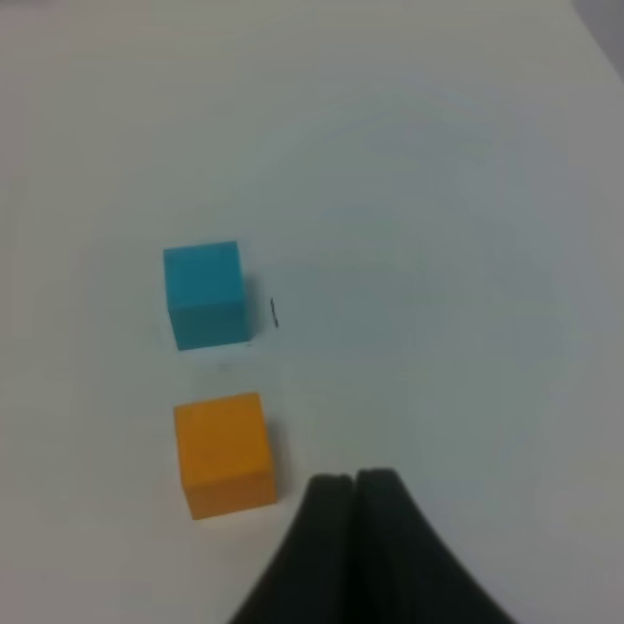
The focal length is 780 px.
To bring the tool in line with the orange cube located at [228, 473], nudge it left.
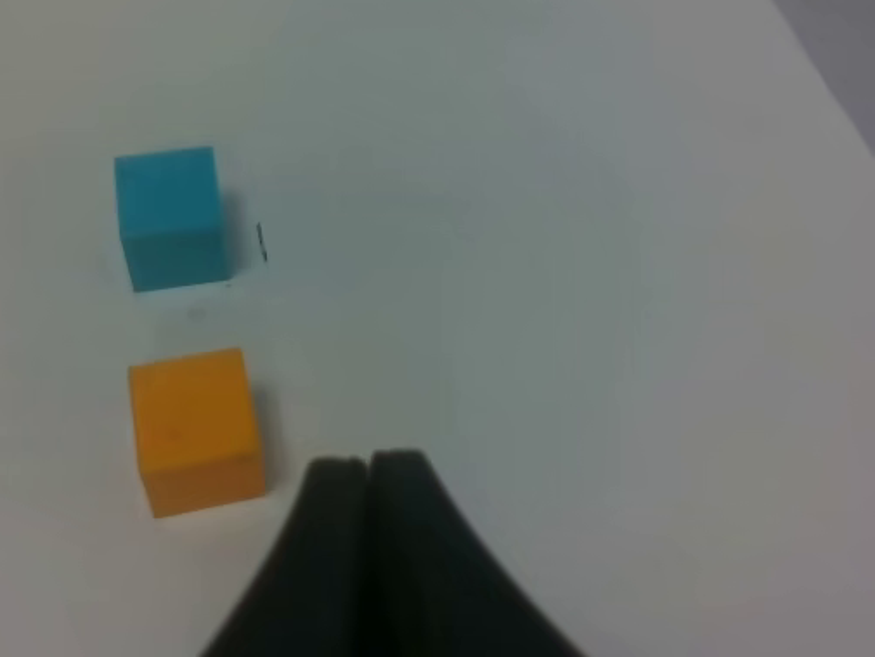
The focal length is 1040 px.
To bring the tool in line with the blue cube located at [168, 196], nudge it left.
